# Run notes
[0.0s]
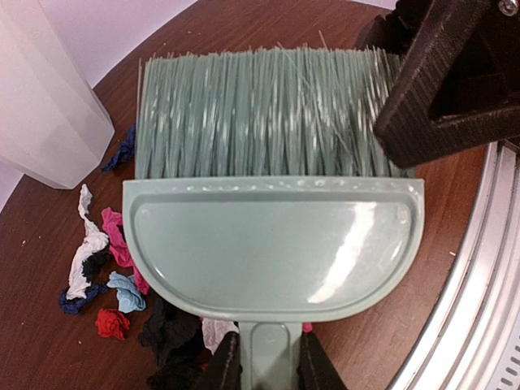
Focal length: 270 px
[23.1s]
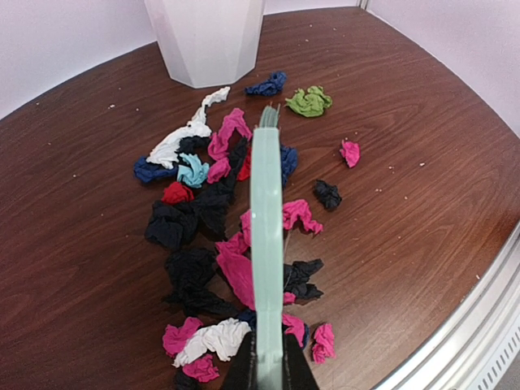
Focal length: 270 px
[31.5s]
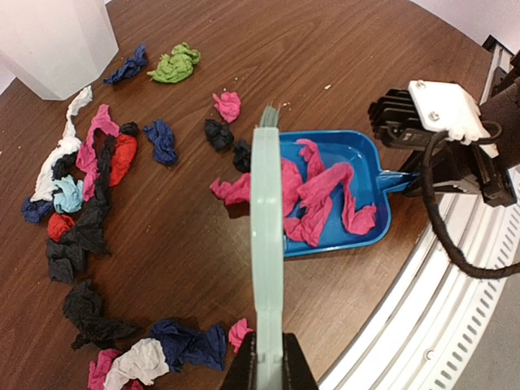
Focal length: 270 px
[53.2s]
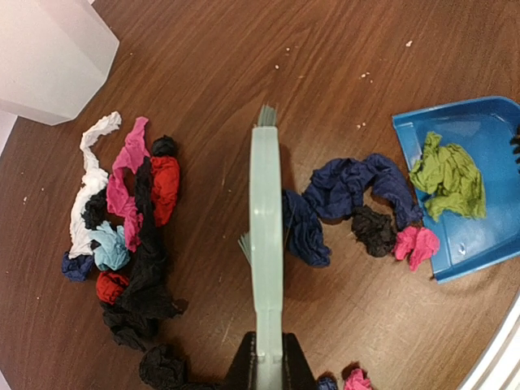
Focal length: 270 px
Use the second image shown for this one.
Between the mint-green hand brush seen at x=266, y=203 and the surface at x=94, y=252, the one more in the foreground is the mint-green hand brush seen at x=266, y=203.
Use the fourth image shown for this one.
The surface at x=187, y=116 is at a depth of twenty-four centimetres.
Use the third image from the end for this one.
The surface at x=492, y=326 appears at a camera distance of twenty-five centimetres.
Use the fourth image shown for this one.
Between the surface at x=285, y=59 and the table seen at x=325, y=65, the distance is four centimetres.
